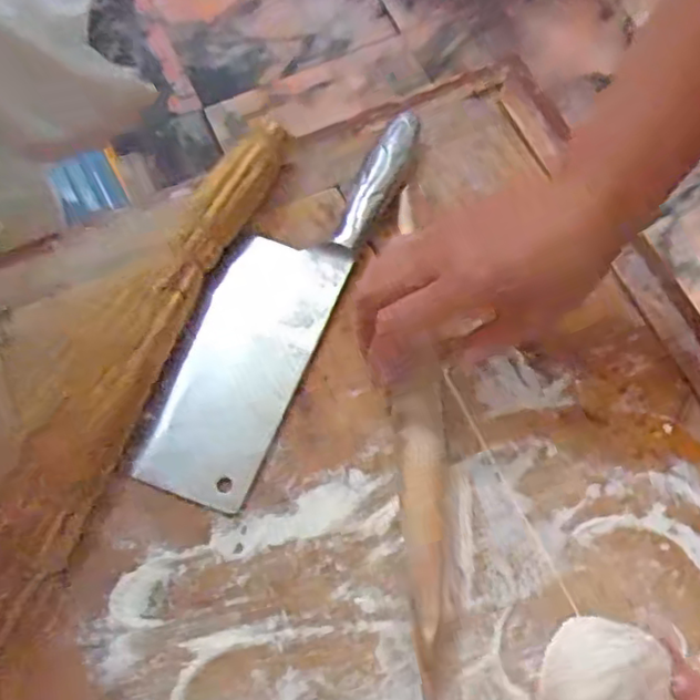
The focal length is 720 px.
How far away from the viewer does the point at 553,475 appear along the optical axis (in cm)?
43.0

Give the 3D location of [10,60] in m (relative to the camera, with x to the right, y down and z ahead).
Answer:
(-0.228, -0.195, 0.482)

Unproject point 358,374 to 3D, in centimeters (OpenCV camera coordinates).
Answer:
(0.5, 1.6, 45.4)

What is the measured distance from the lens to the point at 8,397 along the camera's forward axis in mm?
437

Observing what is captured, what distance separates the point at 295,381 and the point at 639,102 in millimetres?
247

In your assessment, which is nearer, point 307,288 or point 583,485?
point 583,485

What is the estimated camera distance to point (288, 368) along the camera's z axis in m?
0.45

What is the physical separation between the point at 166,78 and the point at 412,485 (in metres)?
1.08

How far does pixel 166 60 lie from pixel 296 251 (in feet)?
3.17

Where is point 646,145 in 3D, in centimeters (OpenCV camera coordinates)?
(14.6, -10.0, 35.2)

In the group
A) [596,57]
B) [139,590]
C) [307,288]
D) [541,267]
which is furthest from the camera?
[596,57]

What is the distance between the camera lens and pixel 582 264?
374mm

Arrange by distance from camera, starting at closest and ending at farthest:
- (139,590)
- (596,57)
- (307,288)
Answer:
(139,590), (307,288), (596,57)

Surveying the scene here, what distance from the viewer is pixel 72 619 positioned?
406 mm

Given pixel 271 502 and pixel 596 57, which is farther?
pixel 596 57

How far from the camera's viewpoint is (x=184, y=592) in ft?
1.35

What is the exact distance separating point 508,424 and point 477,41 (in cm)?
107.5

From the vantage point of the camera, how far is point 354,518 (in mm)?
425

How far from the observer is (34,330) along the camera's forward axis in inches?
18.05

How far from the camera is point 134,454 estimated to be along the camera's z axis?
0.43 m

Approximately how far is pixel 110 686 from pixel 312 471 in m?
0.16

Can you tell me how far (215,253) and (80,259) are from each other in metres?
0.10

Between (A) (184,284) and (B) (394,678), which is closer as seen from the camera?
(B) (394,678)
